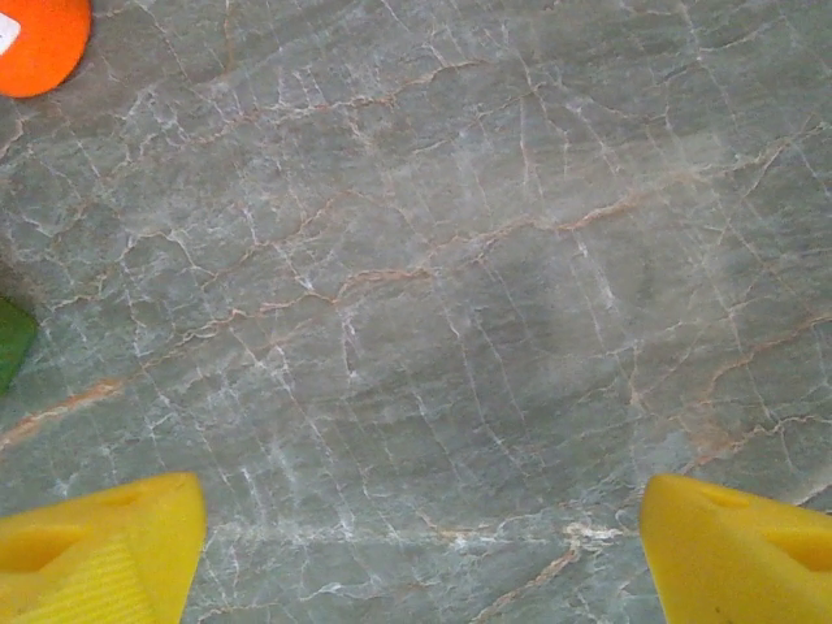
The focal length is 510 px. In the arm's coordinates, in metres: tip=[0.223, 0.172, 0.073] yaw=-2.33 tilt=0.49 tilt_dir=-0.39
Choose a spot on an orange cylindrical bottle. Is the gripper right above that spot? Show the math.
Orange cylindrical bottle: at (44, 33)
Going straight down, the gripper lands at: (460, 426)
Gap right in the picture ≈ -0.124 m
Gap up in the picture ≈ 0.119 m
Picture right, in the arm's axes = (cos(yaw), sin(yaw)) = (cos(-2.33), sin(-2.33)) = (-0.688, -0.725)
Picture up, in the arm's axes = (-sin(yaw), cos(yaw)) = (0.725, -0.688)
Move = gap right × picture right + gap up × picture up = -0.124 × (-0.688, -0.725) + 0.119 × (0.725, -0.688) = (0.172, 0.008) m
Goal = tip + move = (0.223, 0.172) + (0.172, 0.008) = (0.395, 0.180) m
Distance to move = √(0.172² + 0.008²) = 0.172 m
Lined up (within 0.02 m)? 0.172 ≥ 0.02, so no
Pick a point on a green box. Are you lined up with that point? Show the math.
Green box: at (18, 328)
Going straight down, the gripper lands at: (460, 426)
Gap right in the picture ≈ -0.149 m
Gap up in the picture ≈ 0.029 m
Picture right, in the arm's axes = (cos(yaw), sin(yaw)) = (cos(-2.33), sin(-2.33)) = (-0.688, -0.725)
Picture up, in the arm's axes = (-sin(yaw), cos(yaw)) = (0.725, -0.688)
Move = gap right × picture right + gap up × picture up = -0.149 × (-0.688, -0.725) + 0.029 × (0.725, -0.688) = (0.124, 0.088) m
Goal = tip + move = (0.223, 0.172) + (0.124, 0.088) = (0.347, 0.260) m
Distance to move = √(0.124² + 0.088²) = 0.152 m
Lined up (within 0.02 m)? 0.152 ≥ 0.02, so no
